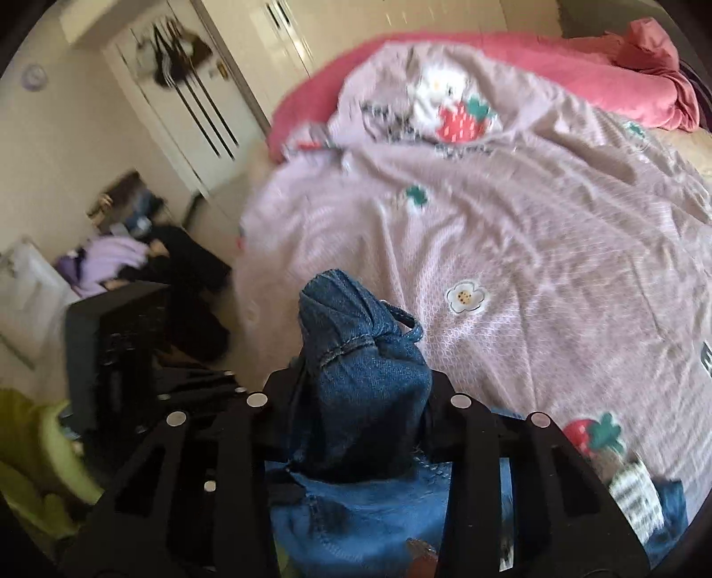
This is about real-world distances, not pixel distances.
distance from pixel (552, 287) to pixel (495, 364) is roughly 80 mm
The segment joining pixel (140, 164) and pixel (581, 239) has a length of 2858 mm.
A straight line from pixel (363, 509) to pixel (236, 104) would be 2649 mm long.
